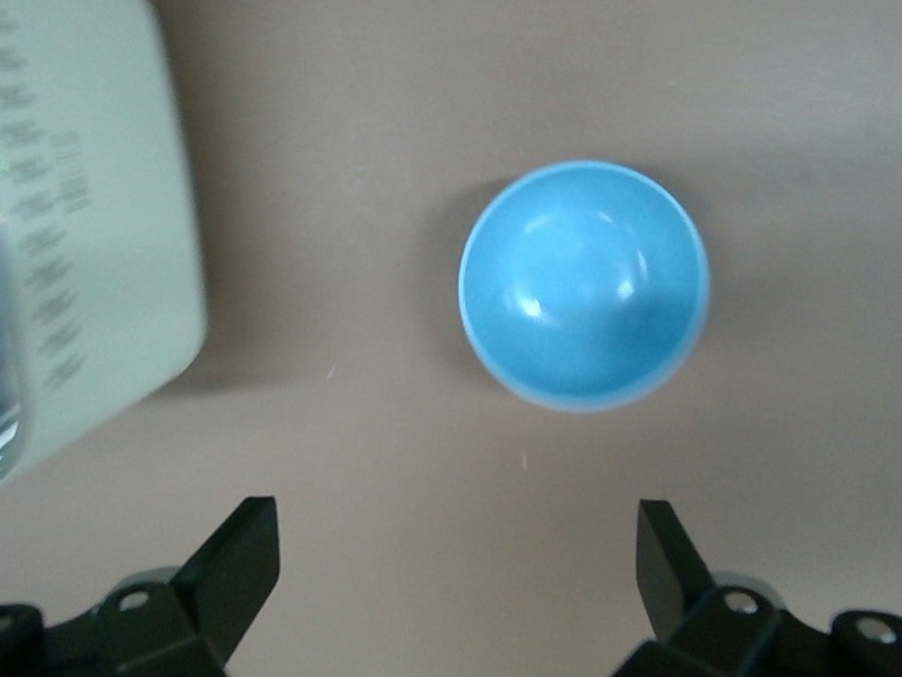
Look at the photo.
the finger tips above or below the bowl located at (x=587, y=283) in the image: below
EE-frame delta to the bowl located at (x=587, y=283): right by 6.5 cm, then up by 5.7 cm, then forward by 21.1 cm
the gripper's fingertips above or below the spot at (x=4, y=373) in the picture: below
